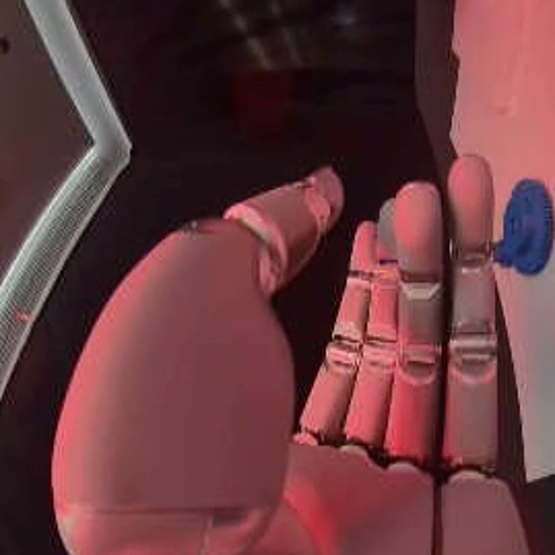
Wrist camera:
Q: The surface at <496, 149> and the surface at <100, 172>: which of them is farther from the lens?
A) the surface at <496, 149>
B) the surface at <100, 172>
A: B) the surface at <100, 172>
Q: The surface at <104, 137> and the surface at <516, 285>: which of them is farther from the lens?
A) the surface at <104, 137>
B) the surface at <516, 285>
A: A) the surface at <104, 137>
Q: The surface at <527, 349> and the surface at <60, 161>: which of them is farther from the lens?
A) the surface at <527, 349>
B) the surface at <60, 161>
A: B) the surface at <60, 161>
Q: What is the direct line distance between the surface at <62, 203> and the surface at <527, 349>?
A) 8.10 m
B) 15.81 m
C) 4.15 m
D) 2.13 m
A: D) 2.13 m
